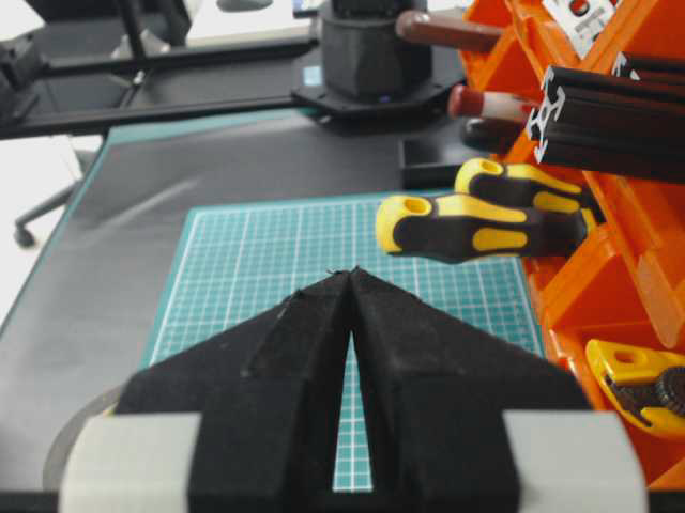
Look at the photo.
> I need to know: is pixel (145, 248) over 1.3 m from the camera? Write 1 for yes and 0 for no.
0
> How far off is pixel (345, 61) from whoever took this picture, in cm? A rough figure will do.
About 68 cm.
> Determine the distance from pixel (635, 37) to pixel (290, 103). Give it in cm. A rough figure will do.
About 56 cm.
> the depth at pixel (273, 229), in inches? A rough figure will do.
About 23 in.
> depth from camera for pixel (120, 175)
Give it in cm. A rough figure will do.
About 66 cm.
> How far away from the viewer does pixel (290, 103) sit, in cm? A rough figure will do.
About 73 cm.
